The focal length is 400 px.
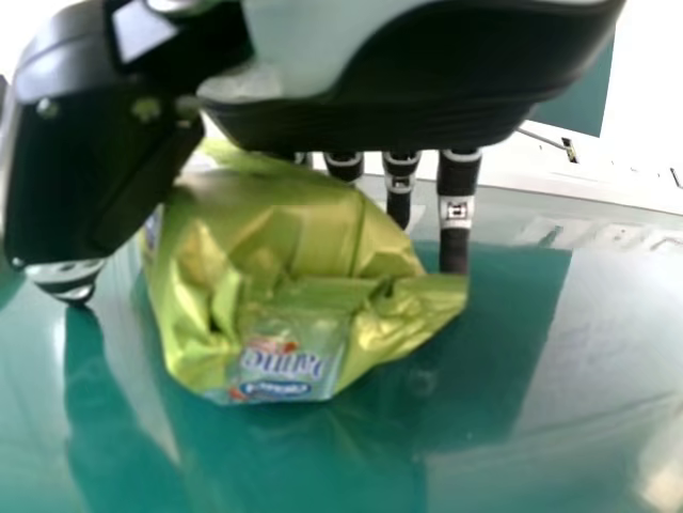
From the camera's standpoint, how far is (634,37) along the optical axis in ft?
1.795

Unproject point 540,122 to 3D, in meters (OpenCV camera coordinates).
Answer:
(0.261, -0.199, 0.544)

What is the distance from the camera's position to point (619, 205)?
0.522m

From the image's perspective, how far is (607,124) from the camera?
0.583 m

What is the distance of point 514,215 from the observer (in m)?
0.371

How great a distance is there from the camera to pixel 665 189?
1.811 ft

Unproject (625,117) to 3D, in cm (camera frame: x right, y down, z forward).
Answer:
(45.4, -24.3, 58.9)

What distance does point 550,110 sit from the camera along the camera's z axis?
545 millimetres

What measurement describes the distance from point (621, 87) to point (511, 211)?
0.424 meters

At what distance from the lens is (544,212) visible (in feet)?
1.310

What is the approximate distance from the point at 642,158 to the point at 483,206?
418 mm

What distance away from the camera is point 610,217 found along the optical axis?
43.4cm

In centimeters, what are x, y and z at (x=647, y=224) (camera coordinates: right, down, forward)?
(36.0, -4.1, 43.9)

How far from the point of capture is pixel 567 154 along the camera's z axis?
512 millimetres
